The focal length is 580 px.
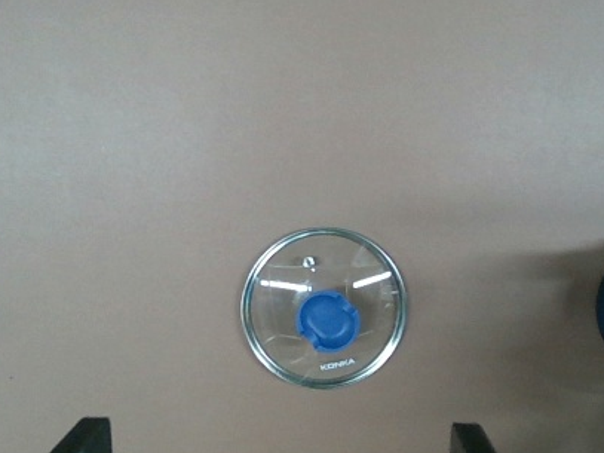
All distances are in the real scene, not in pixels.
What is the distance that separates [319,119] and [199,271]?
0.200 metres

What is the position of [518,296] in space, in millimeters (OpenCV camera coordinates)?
(235, 76, 615)

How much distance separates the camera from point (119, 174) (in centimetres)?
58.9

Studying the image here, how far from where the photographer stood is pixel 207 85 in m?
0.584

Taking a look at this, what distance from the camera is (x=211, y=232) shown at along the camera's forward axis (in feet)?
1.961

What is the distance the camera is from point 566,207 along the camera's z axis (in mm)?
608

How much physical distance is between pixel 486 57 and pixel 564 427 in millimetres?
415

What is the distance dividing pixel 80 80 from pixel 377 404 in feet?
1.496

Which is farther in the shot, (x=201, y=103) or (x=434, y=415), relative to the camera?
(x=434, y=415)

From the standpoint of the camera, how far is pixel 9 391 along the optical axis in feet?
1.986

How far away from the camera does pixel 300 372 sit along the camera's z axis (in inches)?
24.16

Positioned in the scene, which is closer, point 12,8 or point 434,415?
point 12,8

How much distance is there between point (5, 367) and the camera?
0.603m

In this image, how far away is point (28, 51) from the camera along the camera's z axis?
575mm

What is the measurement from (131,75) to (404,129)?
281 mm

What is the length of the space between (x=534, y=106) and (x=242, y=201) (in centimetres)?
32.1

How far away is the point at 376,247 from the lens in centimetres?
60.2

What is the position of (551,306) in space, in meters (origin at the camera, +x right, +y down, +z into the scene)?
(0.272, 0.088, 0.617)

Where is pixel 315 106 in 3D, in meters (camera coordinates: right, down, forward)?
(0.014, -0.122, 0.590)

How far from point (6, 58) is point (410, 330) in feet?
1.623
